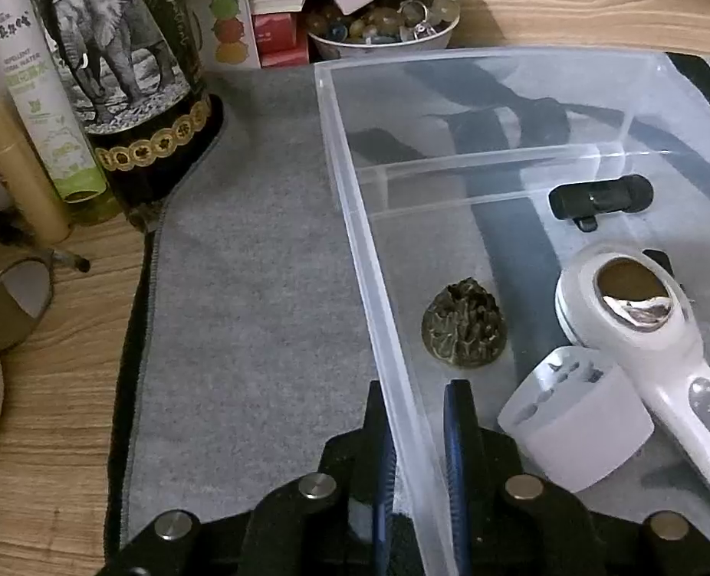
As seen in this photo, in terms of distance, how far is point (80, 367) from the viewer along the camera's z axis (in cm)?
20.7

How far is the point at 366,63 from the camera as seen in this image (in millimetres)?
172

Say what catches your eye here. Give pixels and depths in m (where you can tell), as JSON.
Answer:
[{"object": "small black clip", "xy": [599, 201], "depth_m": 0.193}, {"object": "dark wine bottle", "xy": [116, 36], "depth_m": 0.157}, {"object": "green spray bottle", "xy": [32, 67]}, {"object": "white adapter", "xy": [584, 427], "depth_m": 0.120}, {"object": "clear plastic bin", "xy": [346, 143]}, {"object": "dark ridged ornament", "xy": [465, 323], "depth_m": 0.165}]

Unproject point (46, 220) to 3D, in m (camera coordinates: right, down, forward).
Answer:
(-0.196, -0.040, 0.248)

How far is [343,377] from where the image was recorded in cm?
18.1

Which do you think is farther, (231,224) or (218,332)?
(231,224)

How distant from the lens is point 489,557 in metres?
0.06

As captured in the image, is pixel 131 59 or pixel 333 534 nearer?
pixel 333 534

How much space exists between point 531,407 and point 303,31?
0.817ft

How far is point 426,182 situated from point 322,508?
0.18 metres

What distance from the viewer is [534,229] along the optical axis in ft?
0.70

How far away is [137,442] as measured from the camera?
17.4cm

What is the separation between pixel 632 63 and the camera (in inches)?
6.76

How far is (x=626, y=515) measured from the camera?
0.13 metres

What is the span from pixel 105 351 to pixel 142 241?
70 mm

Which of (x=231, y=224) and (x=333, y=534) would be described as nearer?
(x=333, y=534)

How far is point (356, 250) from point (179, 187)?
140mm

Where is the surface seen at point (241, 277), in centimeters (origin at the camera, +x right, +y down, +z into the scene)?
(-5.3, -0.5, 21.3)
